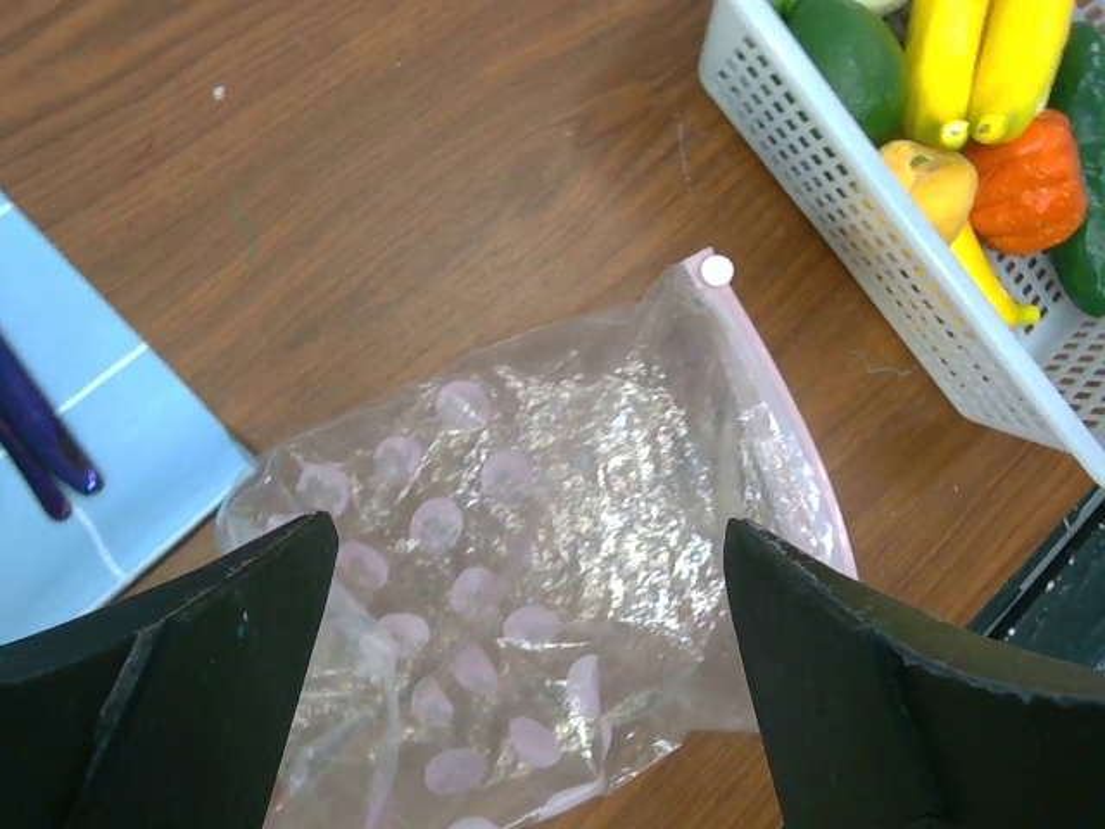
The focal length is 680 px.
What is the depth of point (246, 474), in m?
0.295
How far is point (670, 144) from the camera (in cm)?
38.0
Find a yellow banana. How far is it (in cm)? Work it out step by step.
Position in the image: (1026, 30)
Opposite edges: (978, 60), (1053, 77)
Size in pixels = sqrt((1053 - 978)**2 + (77 - 60)**2) = 77 px
Physical size ~ 3.8 cm
Distance = focal length * physical size / size in pixels = 680 * 3.8 / 77 = 33.6 cm
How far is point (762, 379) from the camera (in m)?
0.322
